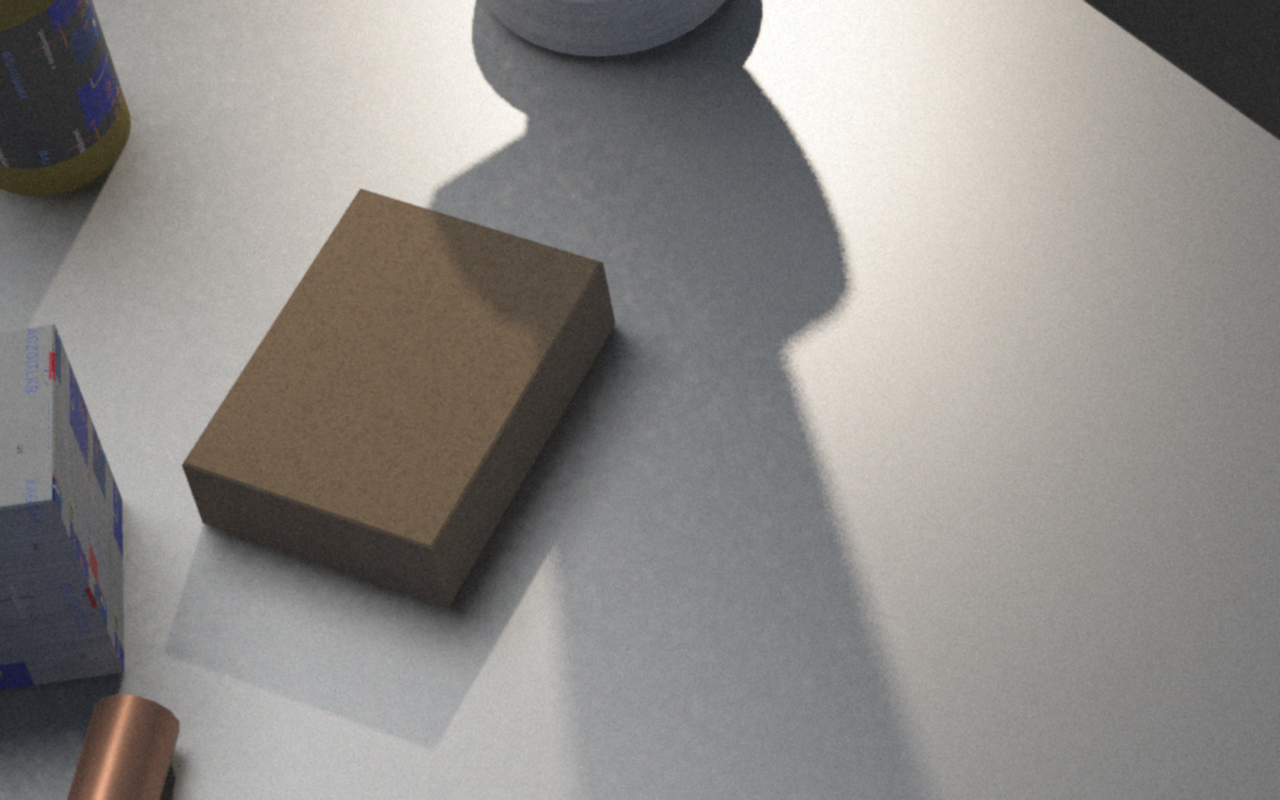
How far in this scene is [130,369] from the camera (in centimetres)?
132.2

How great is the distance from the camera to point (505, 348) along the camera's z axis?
1266mm

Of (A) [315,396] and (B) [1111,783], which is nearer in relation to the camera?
(B) [1111,783]

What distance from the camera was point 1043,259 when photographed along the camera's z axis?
1304 millimetres

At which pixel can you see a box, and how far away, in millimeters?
(401, 396), 1259 millimeters

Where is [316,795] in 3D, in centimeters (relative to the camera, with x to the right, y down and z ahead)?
(-9.8, 12.0, 121.4)

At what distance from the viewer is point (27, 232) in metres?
1.363

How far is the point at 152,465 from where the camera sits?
1.297m

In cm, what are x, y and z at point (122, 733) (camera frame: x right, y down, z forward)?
(-15.5, 10.0, 120.4)

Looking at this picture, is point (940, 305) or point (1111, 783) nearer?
point (1111, 783)

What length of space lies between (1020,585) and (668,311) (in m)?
0.159

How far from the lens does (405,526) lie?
1229 millimetres

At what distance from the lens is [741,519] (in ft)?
4.122

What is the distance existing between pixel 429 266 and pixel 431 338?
0.097 ft

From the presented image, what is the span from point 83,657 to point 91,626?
0.67 inches

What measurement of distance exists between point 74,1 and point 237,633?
0.224m

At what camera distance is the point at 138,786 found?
3.928 feet
